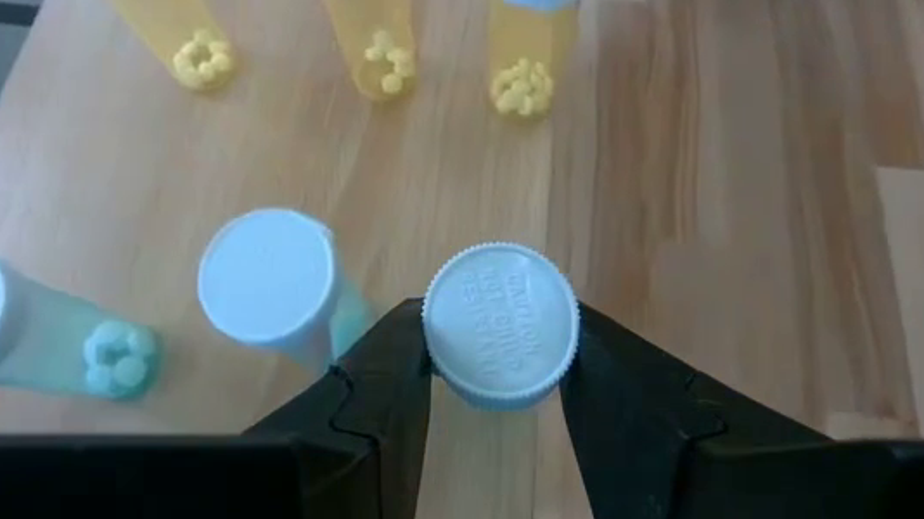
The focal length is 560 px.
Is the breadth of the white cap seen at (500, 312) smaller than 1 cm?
No.
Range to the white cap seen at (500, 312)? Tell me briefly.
The range from the camera to the white cap seen at (500, 312) is 9.2 cm.
